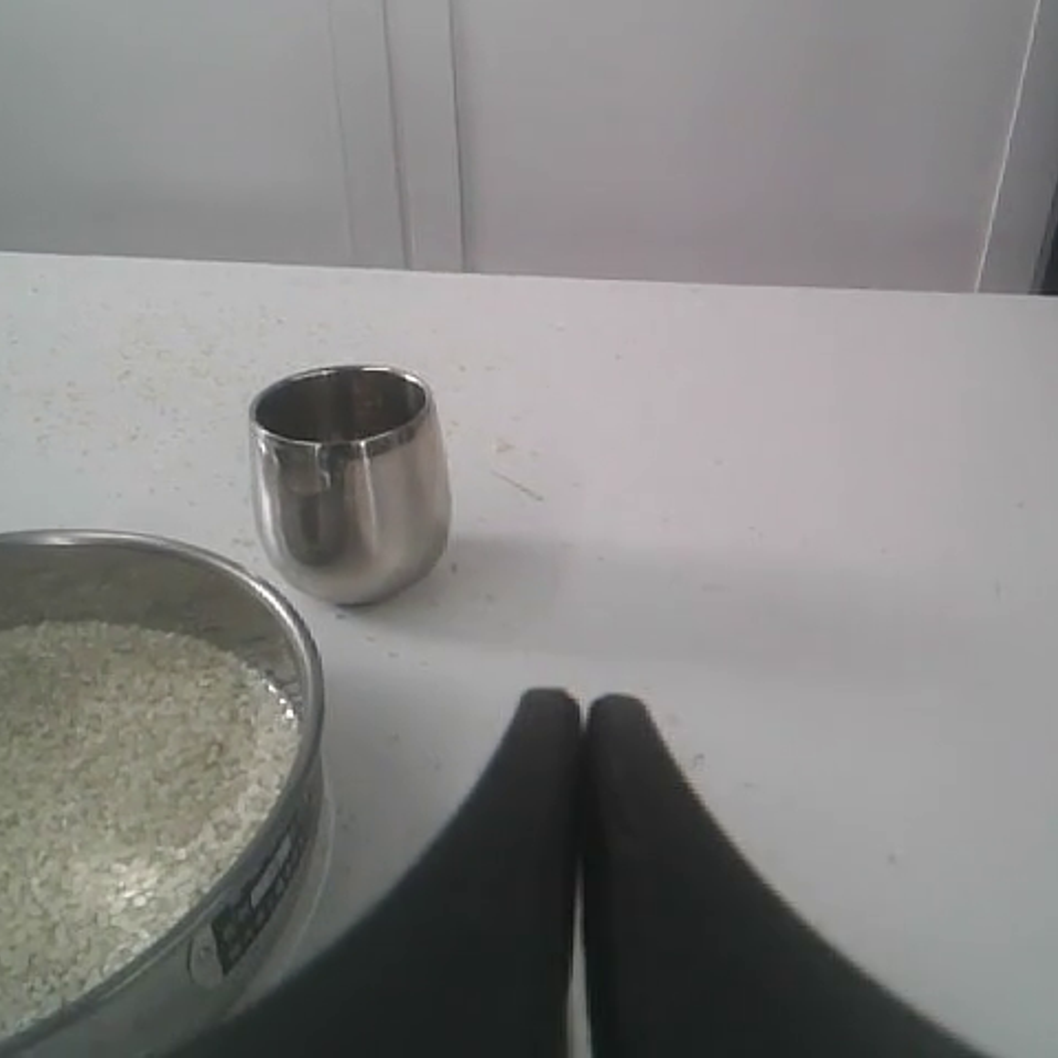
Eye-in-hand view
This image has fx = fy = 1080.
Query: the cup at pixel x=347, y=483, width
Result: I'd estimate 7.1 cm.
